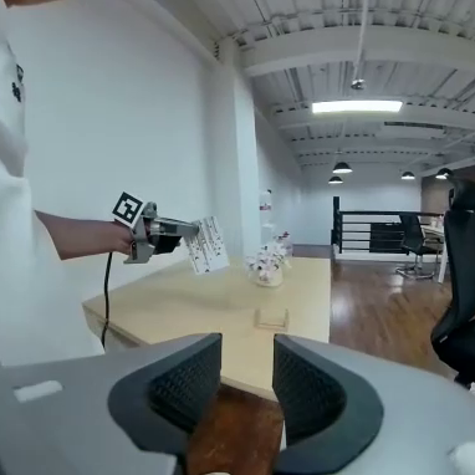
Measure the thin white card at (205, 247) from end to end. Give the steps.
Physical size: about 12.3 cm
Edge pixels: (198, 220), (213, 272)
Size in pixels = sqrt((213 - 198)^2 + (272 - 220)^2) = 54 px
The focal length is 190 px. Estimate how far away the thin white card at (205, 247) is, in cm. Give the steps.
Distance from the camera = focal length * physical size / size in pixels = 190 * 12.3 / 54 = 43.3 cm
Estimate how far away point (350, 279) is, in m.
2.527
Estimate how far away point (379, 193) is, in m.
4.371
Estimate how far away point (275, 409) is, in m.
0.837
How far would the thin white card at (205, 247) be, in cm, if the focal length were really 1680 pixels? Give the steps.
Distance from the camera = focal length * physical size / size in pixels = 1680 * 12.3 / 54 = 382.7 cm
